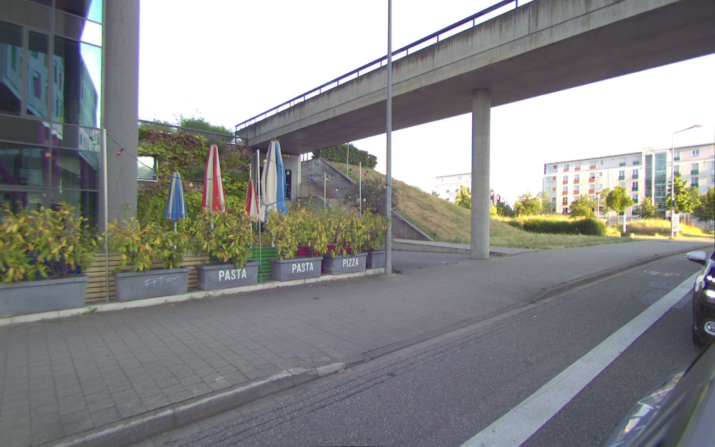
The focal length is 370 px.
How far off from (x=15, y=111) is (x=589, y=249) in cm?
2127

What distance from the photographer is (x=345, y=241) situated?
8.40m

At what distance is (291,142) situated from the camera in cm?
2101

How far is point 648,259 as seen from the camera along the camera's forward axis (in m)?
12.7

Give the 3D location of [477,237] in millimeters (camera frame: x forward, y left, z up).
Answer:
(12391, -4180, -574)

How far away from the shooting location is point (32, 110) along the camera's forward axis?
1130cm

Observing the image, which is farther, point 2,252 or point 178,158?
point 178,158

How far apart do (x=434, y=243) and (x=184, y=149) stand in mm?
13394

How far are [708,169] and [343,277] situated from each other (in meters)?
103

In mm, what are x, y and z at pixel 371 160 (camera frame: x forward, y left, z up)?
(31630, -1648, 4842)

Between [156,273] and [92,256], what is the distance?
875mm

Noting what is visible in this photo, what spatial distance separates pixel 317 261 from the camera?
7764 millimetres

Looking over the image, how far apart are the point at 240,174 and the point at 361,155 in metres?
12.1

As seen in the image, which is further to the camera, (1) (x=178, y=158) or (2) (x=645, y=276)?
(1) (x=178, y=158)

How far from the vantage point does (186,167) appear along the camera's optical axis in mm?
19275

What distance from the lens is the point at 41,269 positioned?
490 centimetres

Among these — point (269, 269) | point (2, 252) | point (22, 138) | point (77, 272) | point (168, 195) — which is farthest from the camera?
point (168, 195)

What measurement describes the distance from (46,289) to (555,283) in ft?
28.8

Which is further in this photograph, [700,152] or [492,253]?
[700,152]

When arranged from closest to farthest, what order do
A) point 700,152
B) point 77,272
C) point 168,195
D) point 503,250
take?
point 77,272 → point 503,250 → point 168,195 → point 700,152

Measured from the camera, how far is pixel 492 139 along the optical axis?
41.0 feet

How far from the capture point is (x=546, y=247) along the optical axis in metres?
16.3

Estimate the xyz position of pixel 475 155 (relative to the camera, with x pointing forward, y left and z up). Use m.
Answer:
(12.47, -4.15, 2.06)
